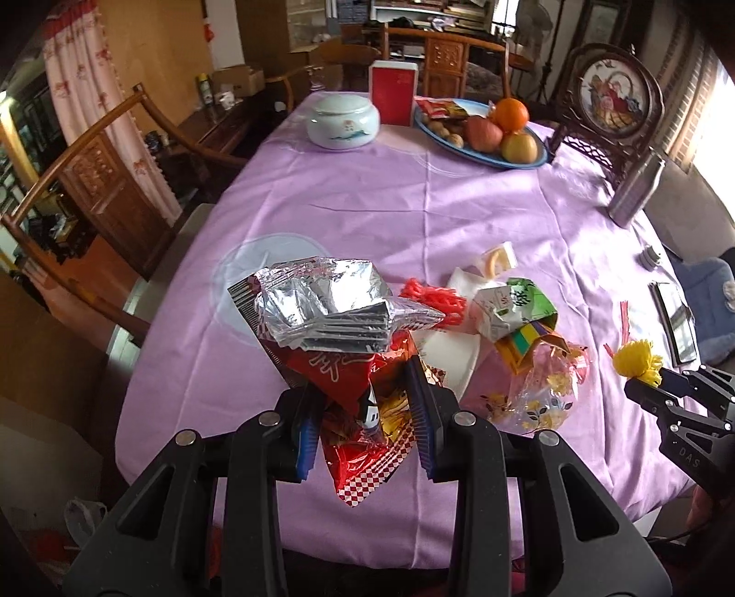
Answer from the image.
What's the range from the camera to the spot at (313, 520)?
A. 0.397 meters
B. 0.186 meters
B.
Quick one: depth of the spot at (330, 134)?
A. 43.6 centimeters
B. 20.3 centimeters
A.
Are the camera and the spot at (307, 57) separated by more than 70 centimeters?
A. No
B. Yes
B.
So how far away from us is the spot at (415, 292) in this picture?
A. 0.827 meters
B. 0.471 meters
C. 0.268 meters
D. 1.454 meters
C.
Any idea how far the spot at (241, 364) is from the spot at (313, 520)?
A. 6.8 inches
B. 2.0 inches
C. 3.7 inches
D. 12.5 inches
A.
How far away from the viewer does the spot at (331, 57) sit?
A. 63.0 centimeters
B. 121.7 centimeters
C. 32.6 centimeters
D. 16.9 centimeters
B.
